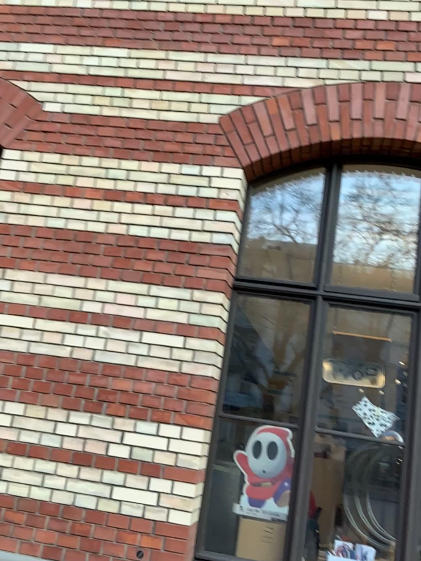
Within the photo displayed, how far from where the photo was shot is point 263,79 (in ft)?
13.3

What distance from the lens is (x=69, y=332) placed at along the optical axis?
389cm

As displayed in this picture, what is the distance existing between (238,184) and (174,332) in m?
0.98

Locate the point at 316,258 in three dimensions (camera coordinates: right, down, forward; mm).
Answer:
(647, -133, 4006)

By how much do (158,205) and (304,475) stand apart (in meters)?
1.78

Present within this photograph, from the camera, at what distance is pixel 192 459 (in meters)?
3.63

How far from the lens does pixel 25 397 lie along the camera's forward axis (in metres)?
3.85

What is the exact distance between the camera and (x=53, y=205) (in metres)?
4.09

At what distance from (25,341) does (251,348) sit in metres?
1.34

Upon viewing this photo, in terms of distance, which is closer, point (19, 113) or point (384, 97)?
point (384, 97)

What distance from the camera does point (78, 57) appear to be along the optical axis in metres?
4.31

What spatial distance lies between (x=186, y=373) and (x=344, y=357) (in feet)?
3.08

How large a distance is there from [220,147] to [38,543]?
8.06 ft

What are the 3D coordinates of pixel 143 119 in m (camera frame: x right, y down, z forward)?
(-0.43, -1.02, 4.12)

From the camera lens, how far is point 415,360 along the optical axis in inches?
150

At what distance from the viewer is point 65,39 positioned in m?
4.36

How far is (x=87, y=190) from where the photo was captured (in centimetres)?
408

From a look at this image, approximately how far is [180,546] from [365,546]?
3.38 feet

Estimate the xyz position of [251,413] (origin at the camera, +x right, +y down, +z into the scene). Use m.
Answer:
(0.25, 0.80, 4.03)

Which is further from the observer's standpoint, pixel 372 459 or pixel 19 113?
pixel 19 113
